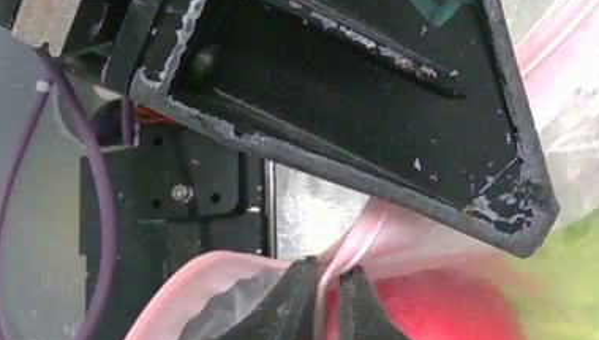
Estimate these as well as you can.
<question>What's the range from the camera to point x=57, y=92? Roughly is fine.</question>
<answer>481 mm</answer>
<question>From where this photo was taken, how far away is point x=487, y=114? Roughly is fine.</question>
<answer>125 mm</answer>
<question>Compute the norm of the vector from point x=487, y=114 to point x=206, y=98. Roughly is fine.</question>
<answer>51 mm</answer>
